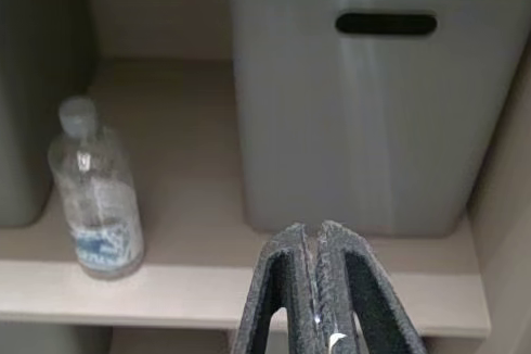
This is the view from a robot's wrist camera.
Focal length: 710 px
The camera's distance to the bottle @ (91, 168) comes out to 63.2 centimeters.
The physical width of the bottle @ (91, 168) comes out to 6.6 centimeters.
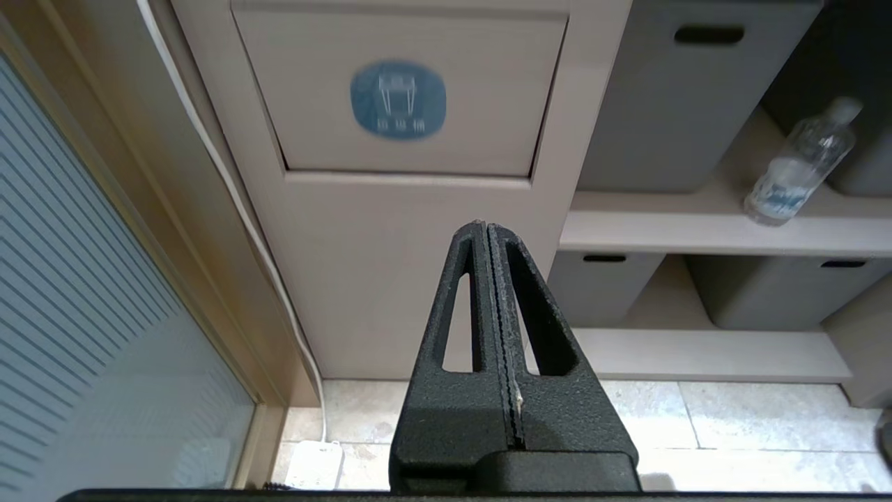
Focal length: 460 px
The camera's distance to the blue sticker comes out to 47.9 centimeters.
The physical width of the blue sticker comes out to 10.2 centimeters.
